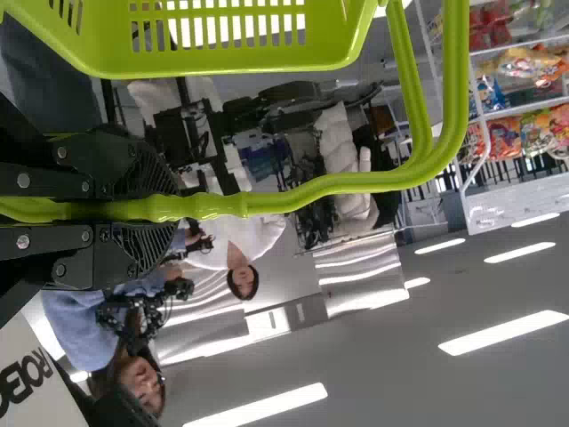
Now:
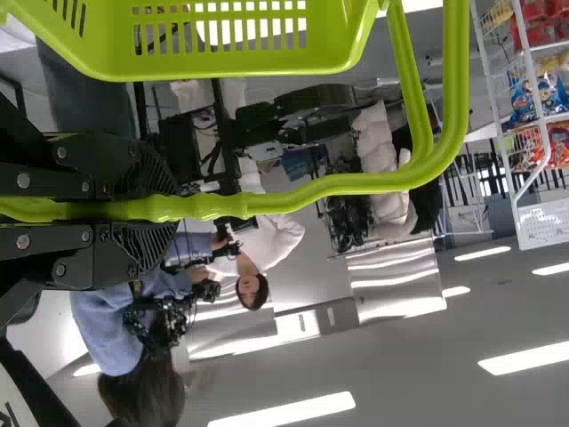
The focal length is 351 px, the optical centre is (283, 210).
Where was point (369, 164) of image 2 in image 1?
[331, 163]
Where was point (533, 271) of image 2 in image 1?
[485, 260]
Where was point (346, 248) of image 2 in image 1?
[312, 244]
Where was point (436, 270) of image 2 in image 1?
[399, 264]
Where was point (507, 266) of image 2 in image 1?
[462, 256]
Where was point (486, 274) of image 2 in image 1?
[444, 265]
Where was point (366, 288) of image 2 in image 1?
[333, 284]
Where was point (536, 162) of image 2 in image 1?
[479, 155]
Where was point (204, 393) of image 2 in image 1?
[176, 398]
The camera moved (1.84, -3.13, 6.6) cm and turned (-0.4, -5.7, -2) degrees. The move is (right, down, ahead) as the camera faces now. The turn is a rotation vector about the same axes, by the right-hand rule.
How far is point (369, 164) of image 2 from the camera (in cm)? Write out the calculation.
In image 1: (331, 163)
Lens distortion: small
Corrected for the turn = (331, 163) rotated by (0.4, 5.7, 2) degrees = (369, 162)
Disparity in y = 162 - 164 = -2 px, too small to triangulate
Depth ≈ 335.7 cm
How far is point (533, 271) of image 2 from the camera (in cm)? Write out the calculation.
In image 1: (485, 260)
Lens distortion: small
Corrected for the turn = (485, 260) rotated by (0.4, 5.7, 2) degrees = (532, 269)
Disparity in y = 269 - 271 = -2 px, too small to triangulate
Depth ≈ 554.4 cm
